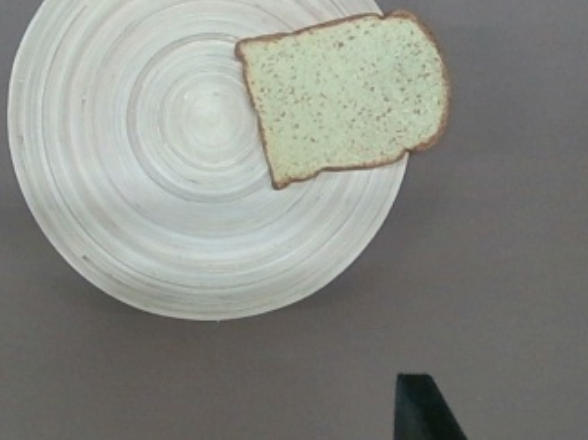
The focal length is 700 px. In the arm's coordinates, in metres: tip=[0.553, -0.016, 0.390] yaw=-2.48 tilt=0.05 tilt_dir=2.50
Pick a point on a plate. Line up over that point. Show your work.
Plate: at (178, 122)
Where the gripper would land: (216, 136)
Error right in the image ≈ -0.029 m
Error up in the image ≈ 0.011 m
Image right, in the arm's axes = (cos(yaw), sin(yaw)) = (cos(-2.48), sin(-2.48)) = (-0.789, -0.614)
Image up, in the arm's axes = (-sin(yaw), cos(yaw)) = (0.614, -0.789)
Move = error right * image right + error up * image up = -0.029 * (-0.789, -0.614) + 0.011 * (0.614, -0.789) = (0.030, 0.009) m
Goal = tip + move = (0.553, -0.016) + (0.030, 0.009) = (0.583, -0.007) m
Length of the move = sqrt(0.030^2 + 0.009^2) = 0.031 m
Already lined up (within 0.02 m)? 0.031 >= 0.02, so no
